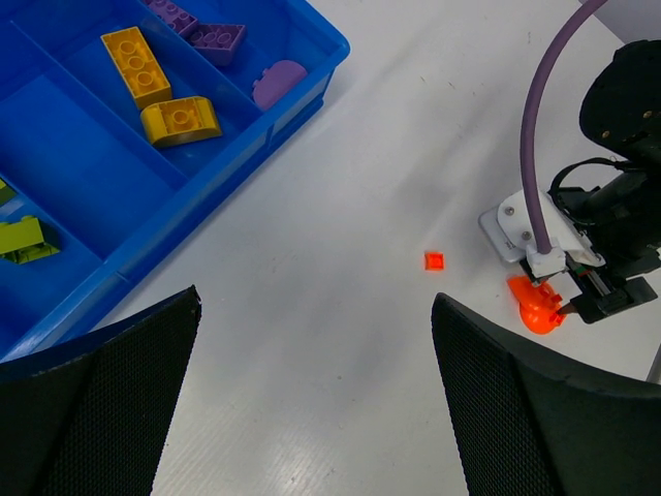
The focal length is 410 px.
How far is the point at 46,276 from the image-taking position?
30.9 centimetres

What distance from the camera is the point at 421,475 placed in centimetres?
35.2

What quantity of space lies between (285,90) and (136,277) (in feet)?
0.668

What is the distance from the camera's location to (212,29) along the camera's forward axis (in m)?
0.371

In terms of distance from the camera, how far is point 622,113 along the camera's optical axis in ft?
0.713

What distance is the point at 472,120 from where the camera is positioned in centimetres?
45.6

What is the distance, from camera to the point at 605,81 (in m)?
0.229

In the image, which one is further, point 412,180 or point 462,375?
point 412,180

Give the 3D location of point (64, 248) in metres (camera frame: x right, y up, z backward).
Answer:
(-0.209, 0.002, -0.316)

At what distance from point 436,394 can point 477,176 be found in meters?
0.233

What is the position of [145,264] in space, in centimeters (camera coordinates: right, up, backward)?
(-14.3, -1.0, -31.2)

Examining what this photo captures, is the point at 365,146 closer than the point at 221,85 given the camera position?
No

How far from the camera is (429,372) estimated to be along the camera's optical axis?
1.232 ft

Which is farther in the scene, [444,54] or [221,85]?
[444,54]

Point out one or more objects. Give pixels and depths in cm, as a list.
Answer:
- olive-green brick (26, 236): 28.3 cm
- tiny orange tile (435, 260): 39.7 cm

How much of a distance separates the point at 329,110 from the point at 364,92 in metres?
0.046

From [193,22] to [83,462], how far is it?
0.374 m

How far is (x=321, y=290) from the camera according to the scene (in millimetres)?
367
